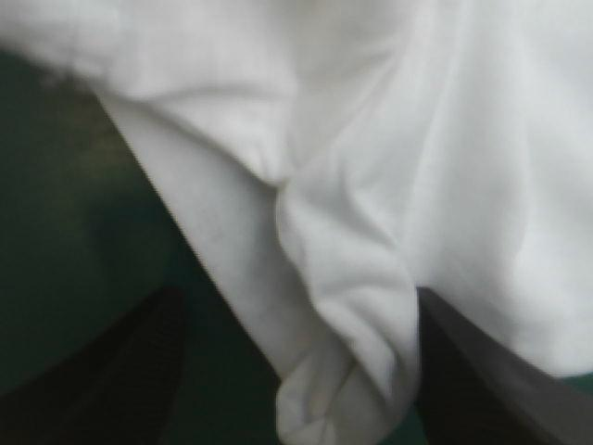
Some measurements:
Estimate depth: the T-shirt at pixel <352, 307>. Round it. 4 inches
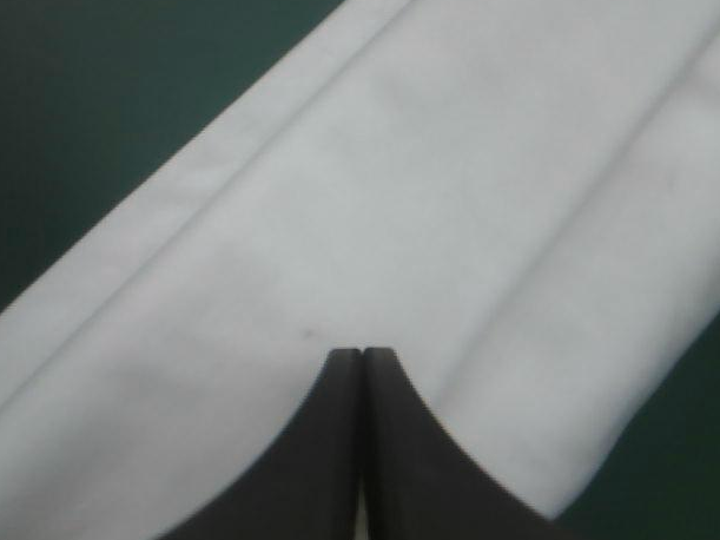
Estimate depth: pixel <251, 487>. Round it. 3 inches
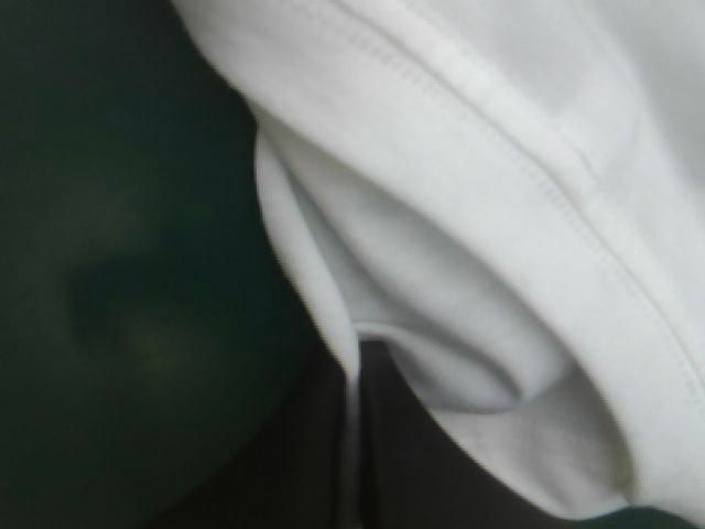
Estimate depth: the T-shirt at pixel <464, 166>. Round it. 3 inches
